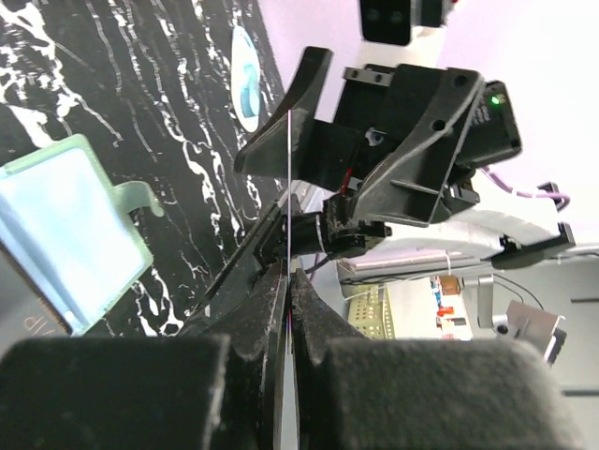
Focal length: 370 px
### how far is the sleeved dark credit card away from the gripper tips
0.141 meters

